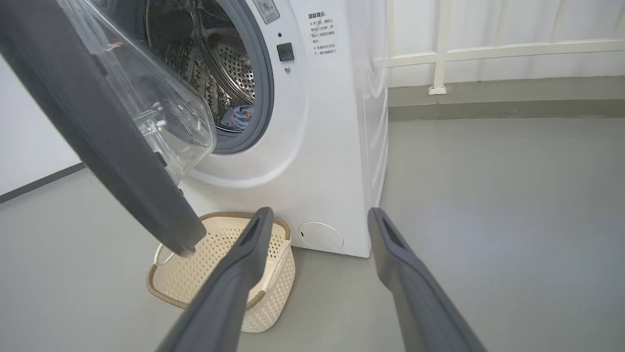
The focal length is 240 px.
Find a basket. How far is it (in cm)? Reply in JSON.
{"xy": [201, 265], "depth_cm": 59.8}
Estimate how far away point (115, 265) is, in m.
0.711
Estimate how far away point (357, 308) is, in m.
0.476
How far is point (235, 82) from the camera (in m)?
0.709
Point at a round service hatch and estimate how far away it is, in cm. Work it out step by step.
Location: (321, 236)
Opposite edges: (299, 233), (343, 240)
Span in the image = sqrt((343 - 299)^2 + (240 - 233)^2) = 45 px
Physical span: about 10.3 cm
Distance = focal length * physical span / span in the image = 240 * 10.3 / 45 = 54.9 cm
